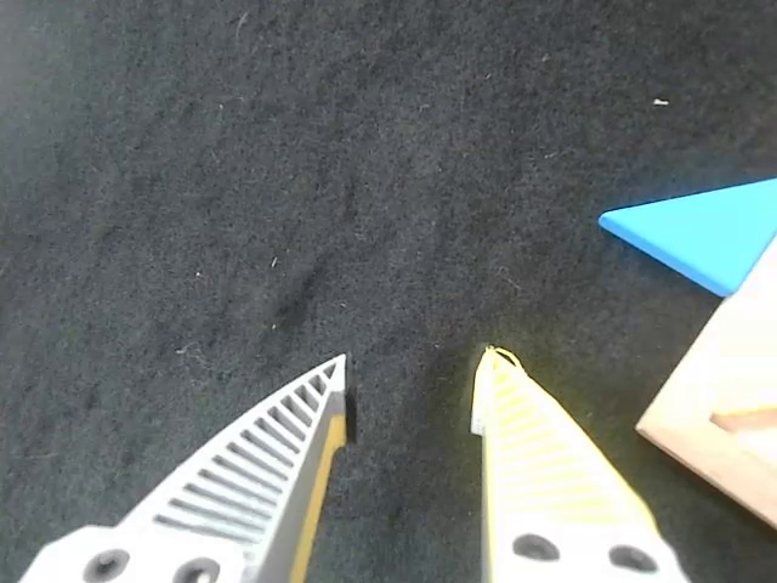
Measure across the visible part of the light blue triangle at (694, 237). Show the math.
Real span: about 2.2 cm
Opposite edges: (686, 196), (705, 288)
Span in pixels = sqrt((705 - 686)^2 + (288 - 196)^2) = 94 px
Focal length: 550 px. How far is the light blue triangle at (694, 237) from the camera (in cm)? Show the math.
Depth = focal length * real span / span in pixels = 550 * 2.2 / 94 = 12.9 cm
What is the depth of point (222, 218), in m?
0.167
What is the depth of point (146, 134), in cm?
17.9
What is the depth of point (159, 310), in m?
0.165
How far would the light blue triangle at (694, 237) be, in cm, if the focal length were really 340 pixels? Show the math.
Depth = focal length * real span / span in pixels = 340 * 2.2 / 94 = 8.0 cm
